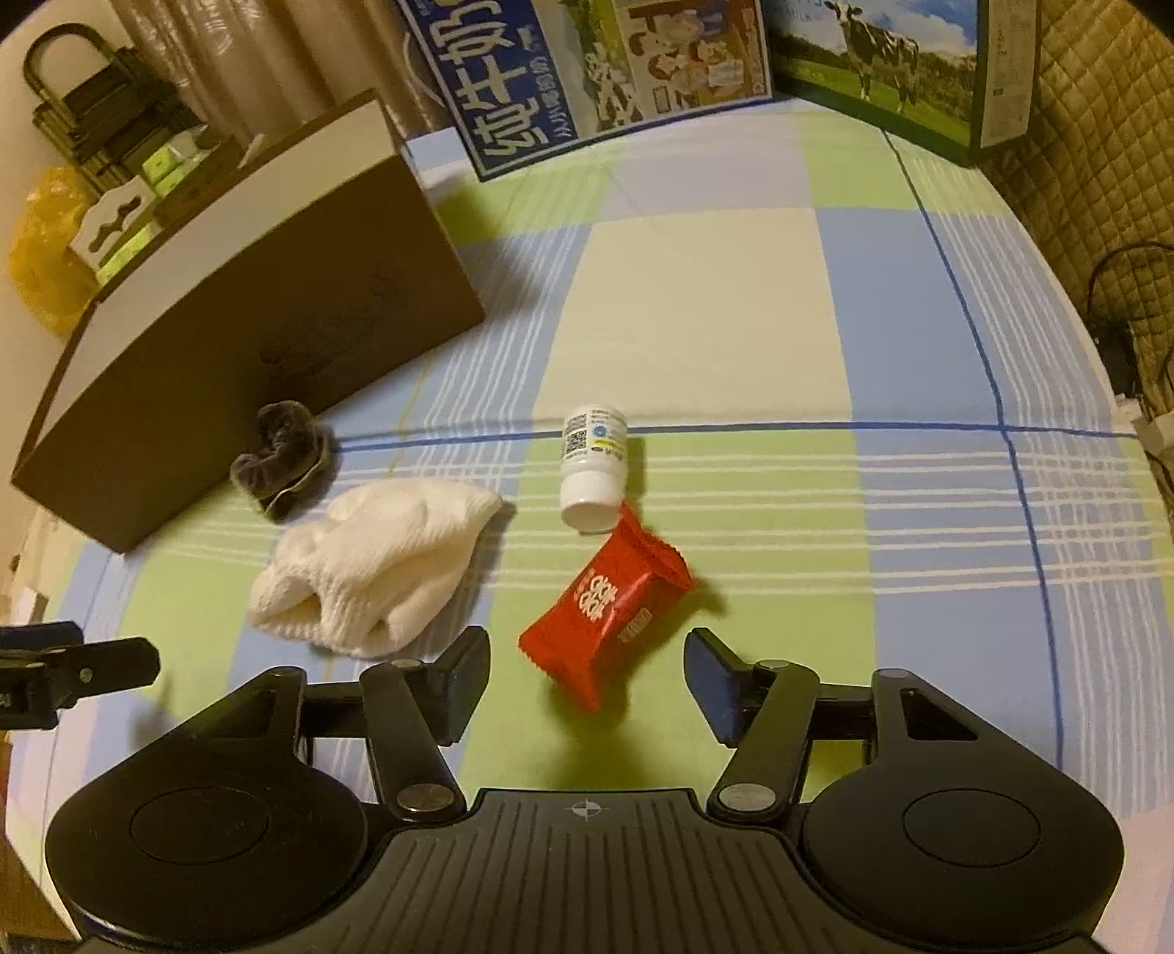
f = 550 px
The estimate for the length of the small bottle located at 594,470 is 2.0 inches.
In camera coordinates, the red packet located at 608,605 has a depth of 6.9 inches.
The red packet located at 608,605 and the cloth located at 381,565 are 3.3 inches apart.
